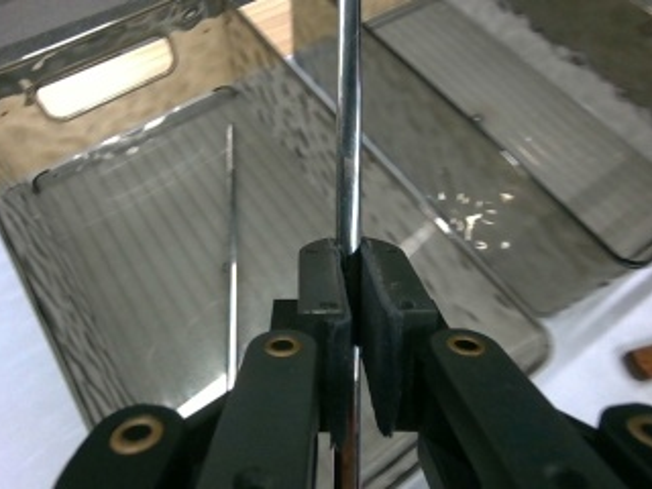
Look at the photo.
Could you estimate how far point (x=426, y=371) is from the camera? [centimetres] Roughly 6.9 centimetres from the viewpoint.
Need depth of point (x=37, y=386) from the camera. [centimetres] Roughly 22.2 centimetres.
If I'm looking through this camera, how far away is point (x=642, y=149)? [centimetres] Point (x=642, y=149) sits about 30.7 centimetres away.
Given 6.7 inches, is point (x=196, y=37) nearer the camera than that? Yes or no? No.
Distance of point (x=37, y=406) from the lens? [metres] About 0.218 metres from the camera.
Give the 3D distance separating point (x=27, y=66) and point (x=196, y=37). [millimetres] I get 97 millimetres.
